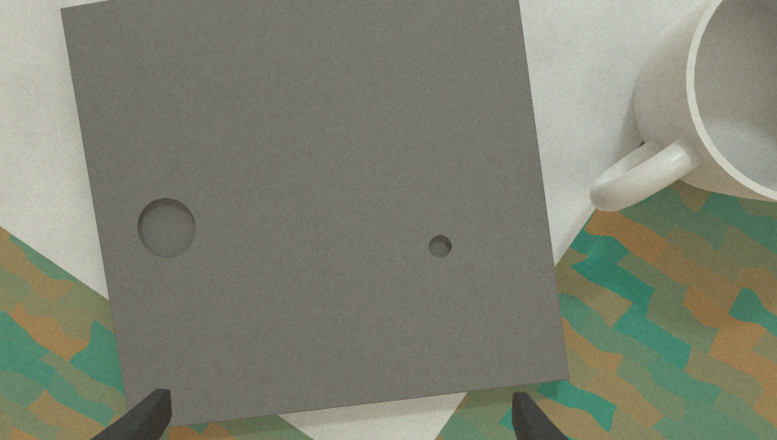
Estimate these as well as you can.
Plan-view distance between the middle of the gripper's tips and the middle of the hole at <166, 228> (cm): 8.7 cm
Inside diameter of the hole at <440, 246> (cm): 0.8 cm
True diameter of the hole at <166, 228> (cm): 2.3 cm
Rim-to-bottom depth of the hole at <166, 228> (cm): 0.4 cm
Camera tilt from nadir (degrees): 6 degrees
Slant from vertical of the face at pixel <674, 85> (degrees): 1 degree
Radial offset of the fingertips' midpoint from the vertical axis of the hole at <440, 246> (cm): 2.2 cm
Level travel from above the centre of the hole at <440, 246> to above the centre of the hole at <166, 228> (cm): 10.2 cm
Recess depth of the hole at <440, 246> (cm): 0.4 cm
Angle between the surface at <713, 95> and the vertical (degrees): 90 degrees
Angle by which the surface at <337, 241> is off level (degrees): 0 degrees
